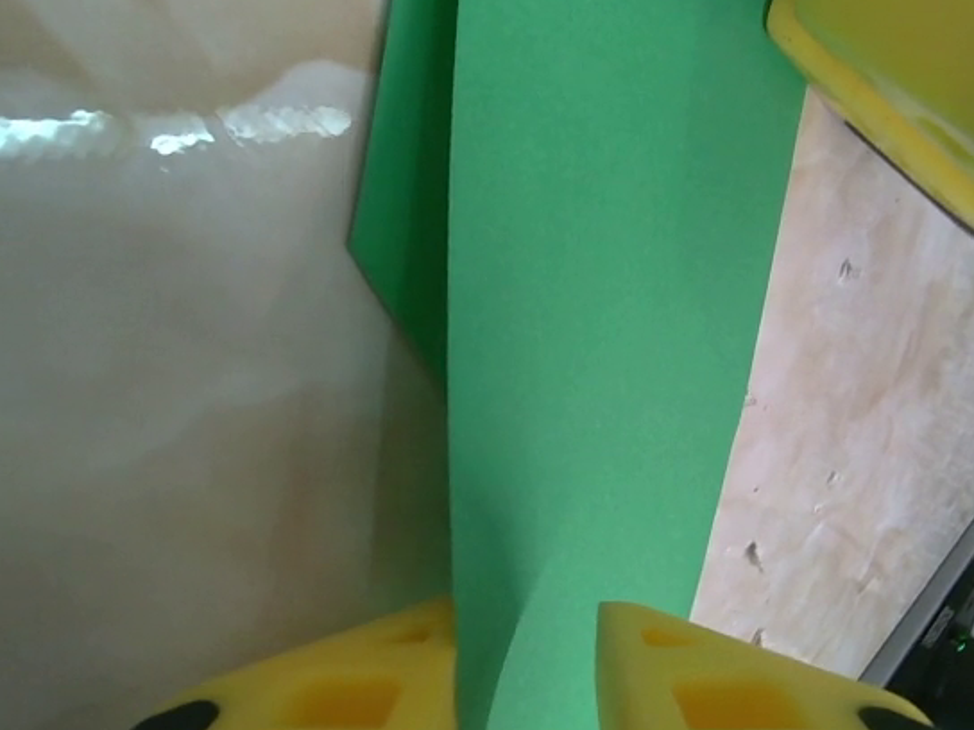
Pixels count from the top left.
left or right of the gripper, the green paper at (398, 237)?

left

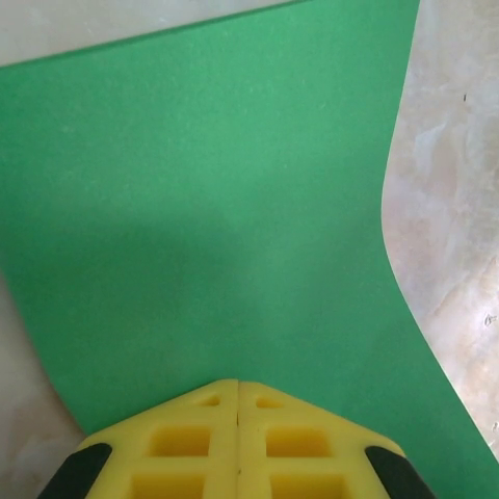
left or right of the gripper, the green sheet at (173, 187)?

left

